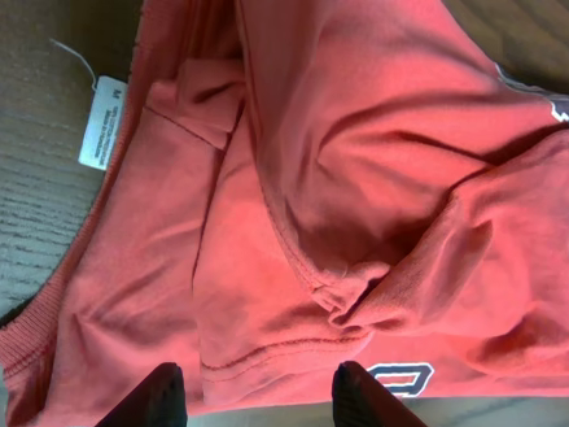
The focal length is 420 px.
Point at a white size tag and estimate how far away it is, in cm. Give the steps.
Pixel: (110, 90)
Endpoints: (92, 166), (114, 79)
Size in the image = √((114 − 92)² + (166 − 79)²) = 90 px
Real size ≈ 3.2 cm
Depth = focal length × real size ÷ size in the image = 420 × 3.2 ÷ 90 = 14.9 cm
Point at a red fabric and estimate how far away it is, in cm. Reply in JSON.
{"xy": [235, 248], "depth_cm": 16.9}
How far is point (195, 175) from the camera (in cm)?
16.0
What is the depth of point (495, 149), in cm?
17.5
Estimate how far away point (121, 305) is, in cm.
16.6
